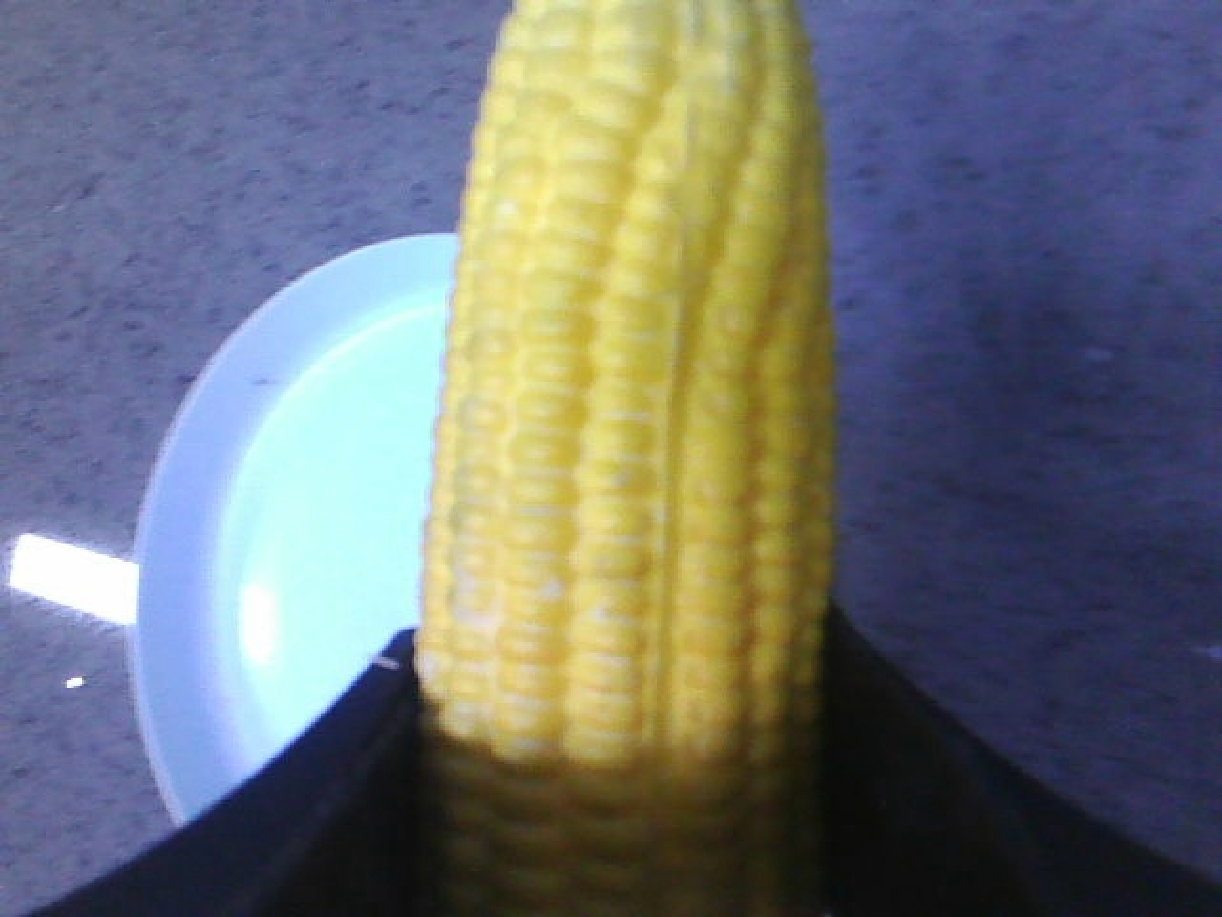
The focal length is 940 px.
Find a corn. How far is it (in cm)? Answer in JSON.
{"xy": [631, 533], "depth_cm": 8.8}
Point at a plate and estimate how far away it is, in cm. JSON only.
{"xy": [281, 516], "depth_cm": 27.4}
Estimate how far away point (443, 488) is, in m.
0.10
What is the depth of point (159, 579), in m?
0.27
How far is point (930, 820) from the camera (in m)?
0.08
